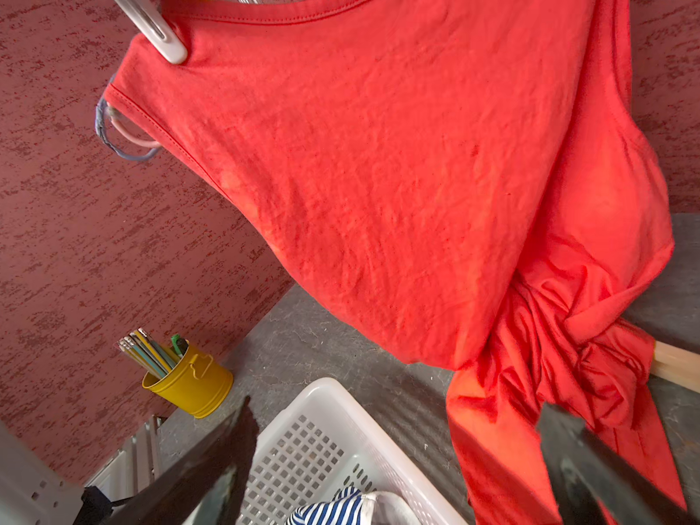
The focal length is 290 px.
Operator: Is it the white clothespin at pixel 161,35 or the white basket at pixel 325,447 that's closer to the gripper fingers?
Robot: the white clothespin
